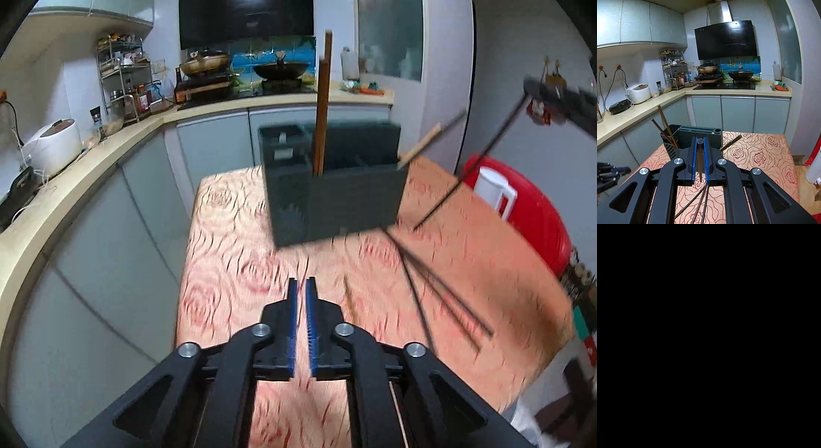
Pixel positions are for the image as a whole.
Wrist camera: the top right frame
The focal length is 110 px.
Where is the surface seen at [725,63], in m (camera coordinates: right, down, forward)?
(0.253, -0.708, 1.521)

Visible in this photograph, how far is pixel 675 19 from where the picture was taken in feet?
4.04

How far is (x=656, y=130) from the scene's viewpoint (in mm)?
929

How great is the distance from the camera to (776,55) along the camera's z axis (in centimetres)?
117.7

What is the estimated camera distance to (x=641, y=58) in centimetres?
109.0

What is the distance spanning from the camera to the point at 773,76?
4.345 ft

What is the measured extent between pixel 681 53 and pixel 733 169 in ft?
6.14

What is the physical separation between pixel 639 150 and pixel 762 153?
882 millimetres

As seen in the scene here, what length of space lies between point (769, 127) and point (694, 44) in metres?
1.62

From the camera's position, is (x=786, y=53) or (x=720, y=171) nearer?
(x=720, y=171)

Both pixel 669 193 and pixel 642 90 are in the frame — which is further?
pixel 642 90

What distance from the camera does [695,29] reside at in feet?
4.32

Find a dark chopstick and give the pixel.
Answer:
(700, 161)

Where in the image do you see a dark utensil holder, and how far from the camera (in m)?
(701, 134), 0.349 m

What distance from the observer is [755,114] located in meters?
1.08

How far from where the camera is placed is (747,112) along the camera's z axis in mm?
1119

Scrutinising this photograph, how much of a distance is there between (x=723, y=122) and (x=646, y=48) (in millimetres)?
1340

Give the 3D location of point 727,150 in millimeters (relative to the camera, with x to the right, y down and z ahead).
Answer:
(88, 176, 479)

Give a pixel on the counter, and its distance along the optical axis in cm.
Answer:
(617, 119), 70.5 cm

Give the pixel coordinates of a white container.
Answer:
(820,166)

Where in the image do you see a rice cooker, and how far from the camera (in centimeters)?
(639, 93), 101.4 centimeters

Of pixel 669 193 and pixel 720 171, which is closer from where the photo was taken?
pixel 669 193
